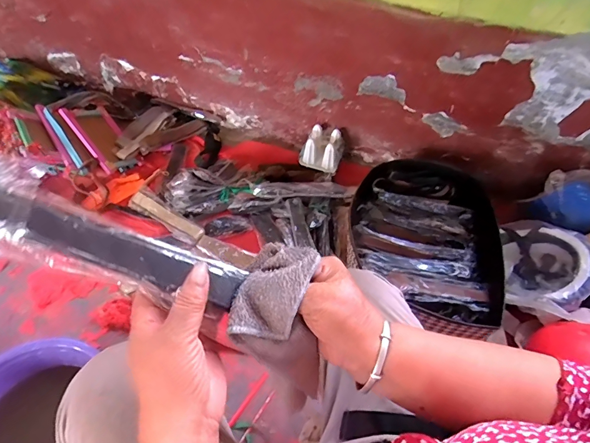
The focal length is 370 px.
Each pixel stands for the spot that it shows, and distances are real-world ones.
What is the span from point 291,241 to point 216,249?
206mm

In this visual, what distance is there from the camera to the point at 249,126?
4.427 feet

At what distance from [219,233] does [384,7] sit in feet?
2.33

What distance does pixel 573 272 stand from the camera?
2.729 feet

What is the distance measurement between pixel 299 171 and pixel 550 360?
95.2 cm

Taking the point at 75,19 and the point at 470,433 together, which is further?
the point at 75,19

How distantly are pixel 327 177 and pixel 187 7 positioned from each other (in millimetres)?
643

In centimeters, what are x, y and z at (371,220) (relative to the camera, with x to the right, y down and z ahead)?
(20.0, -0.2, 98.0)

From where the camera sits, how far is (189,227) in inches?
40.50

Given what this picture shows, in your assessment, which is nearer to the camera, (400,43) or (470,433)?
(470,433)

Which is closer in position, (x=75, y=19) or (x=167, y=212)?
(x=167, y=212)

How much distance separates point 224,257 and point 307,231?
242 millimetres

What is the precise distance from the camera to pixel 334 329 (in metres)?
0.29

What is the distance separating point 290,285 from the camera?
29.7 centimetres

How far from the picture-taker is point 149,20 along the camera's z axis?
116.3cm

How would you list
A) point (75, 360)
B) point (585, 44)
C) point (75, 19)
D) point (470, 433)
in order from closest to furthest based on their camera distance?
1. point (470, 433)
2. point (75, 360)
3. point (585, 44)
4. point (75, 19)

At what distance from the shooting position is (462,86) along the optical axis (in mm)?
999

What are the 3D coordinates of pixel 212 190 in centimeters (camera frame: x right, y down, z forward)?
(-23.4, -8.8, 106.4)

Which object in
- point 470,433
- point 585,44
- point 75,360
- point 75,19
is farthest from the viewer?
point 75,19

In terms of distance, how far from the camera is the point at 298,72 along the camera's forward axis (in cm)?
113.9

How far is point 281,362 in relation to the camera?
0.32 m

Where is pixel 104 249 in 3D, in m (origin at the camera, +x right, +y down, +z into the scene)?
(-0.141, 0.021, 0.276)

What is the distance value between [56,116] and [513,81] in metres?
1.26
